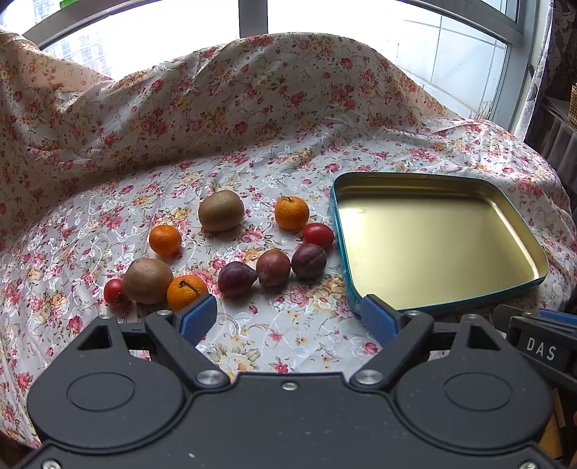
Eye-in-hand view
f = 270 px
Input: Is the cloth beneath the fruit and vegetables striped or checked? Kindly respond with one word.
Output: Floral
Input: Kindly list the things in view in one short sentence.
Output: The view contains a floral cloth, assorted round fruits and vegetables, a tray, windows, and robotic grippers.
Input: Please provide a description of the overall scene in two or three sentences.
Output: A cloth with a floral pattern is spread over a surface in front of bright windows, and several round fruits and vegetables are scattered upon it. A rectangular tray with rounded corners, which appears empty, rests to the right of them. Two dark gripper arms with blue tips extend into the foreground.
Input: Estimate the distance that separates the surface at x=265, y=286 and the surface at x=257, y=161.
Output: ~24 centimeters
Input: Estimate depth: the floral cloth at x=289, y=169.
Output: ~43 centimeters
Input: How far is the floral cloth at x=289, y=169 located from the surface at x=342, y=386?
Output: ~40 centimeters
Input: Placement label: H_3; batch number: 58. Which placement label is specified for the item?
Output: The label is H_3.
